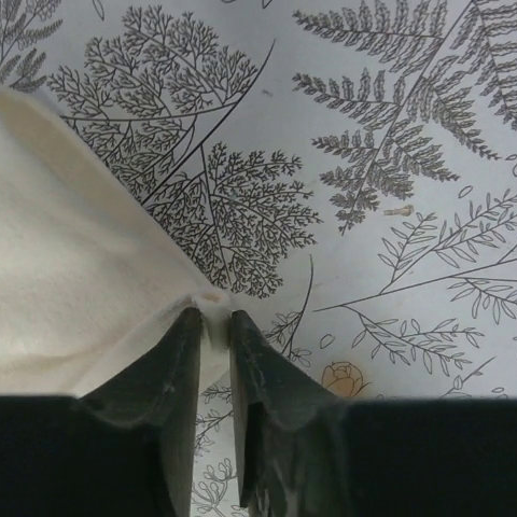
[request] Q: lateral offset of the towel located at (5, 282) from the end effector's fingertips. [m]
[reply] For the towel located at (5, 282): 0.079 metres to the left.
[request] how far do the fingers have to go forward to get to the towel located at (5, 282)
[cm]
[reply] The towel located at (5, 282): 2.5 centimetres.
